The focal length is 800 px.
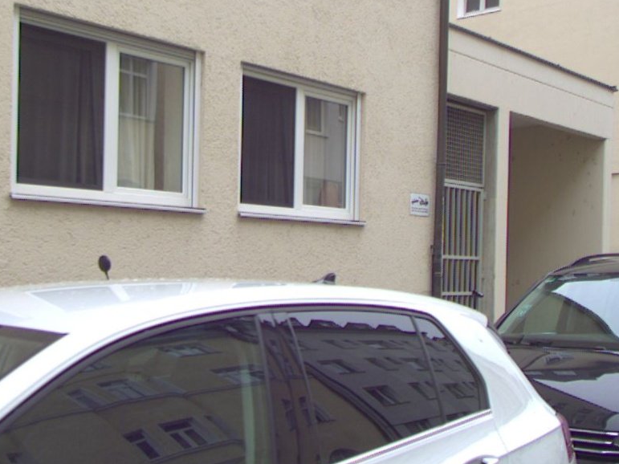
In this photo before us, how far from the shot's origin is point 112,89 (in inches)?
246

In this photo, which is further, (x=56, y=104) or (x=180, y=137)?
(x=180, y=137)

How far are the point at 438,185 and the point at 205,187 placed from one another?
3570mm

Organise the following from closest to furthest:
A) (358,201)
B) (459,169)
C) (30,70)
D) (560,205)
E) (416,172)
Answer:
(30,70) → (358,201) → (416,172) → (459,169) → (560,205)

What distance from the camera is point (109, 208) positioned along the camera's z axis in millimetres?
6096

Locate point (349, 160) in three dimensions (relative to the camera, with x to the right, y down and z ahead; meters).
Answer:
(0.39, -0.72, 8.61)

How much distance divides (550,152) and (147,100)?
8804 millimetres

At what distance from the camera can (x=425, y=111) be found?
9407 millimetres

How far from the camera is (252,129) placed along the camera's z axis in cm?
762

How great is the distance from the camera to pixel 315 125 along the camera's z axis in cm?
877

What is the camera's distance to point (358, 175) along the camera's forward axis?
8604 mm

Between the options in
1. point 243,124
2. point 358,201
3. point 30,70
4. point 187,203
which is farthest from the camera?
point 358,201

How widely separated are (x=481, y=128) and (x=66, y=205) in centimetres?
664

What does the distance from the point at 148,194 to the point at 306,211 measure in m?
1.97

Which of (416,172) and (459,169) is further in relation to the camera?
(459,169)

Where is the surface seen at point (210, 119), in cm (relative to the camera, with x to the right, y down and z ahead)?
(-86, -94, 690)

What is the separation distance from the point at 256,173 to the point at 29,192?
249cm

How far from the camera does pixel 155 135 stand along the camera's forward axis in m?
7.11

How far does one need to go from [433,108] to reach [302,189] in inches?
80.2

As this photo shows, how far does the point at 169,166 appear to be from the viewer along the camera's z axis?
281 inches

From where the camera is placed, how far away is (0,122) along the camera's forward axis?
17.6 feet

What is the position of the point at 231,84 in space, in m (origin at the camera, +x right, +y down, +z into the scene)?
(-0.71, -1.26, 7.10)

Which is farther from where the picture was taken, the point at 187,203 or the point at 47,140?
the point at 187,203
